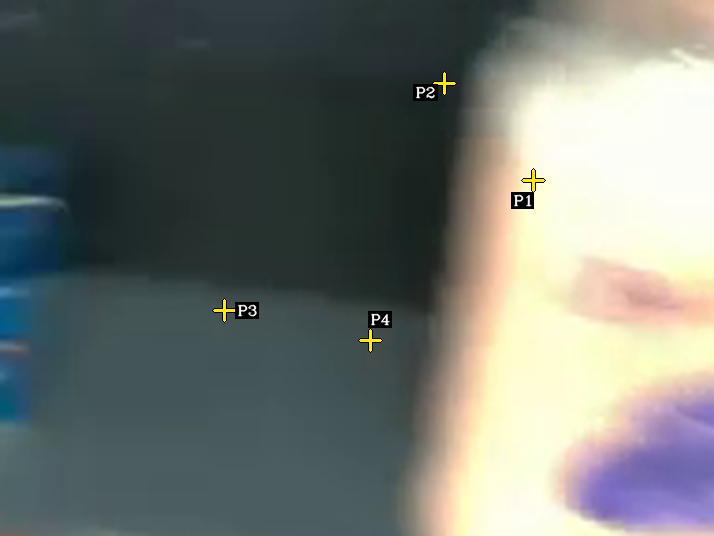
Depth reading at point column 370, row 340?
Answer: Around 50.8 cm.
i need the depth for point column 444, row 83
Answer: Around 63.6 cm.
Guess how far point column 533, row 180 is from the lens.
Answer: Around 31.9 cm.
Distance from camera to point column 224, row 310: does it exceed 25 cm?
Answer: Yep.
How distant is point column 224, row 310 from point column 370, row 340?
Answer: Around 6.2 cm.
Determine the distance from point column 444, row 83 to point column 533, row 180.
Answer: Around 32.5 cm.
